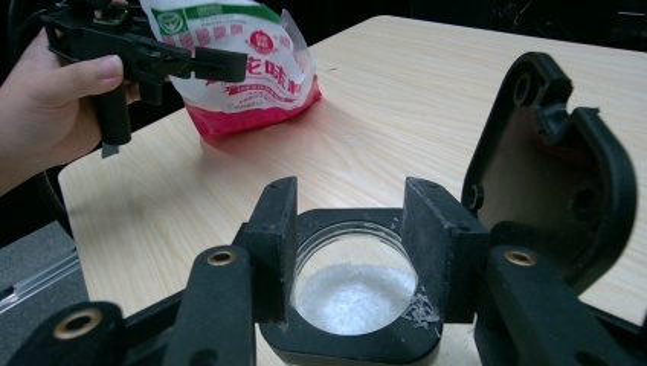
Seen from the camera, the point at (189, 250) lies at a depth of 28.0 centimetres.
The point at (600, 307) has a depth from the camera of 19.1 centimetres.
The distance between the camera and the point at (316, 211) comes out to 17.3 centimetres.
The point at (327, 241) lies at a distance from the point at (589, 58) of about 42.5 centimetres.
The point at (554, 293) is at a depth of 5.6 centimetres.
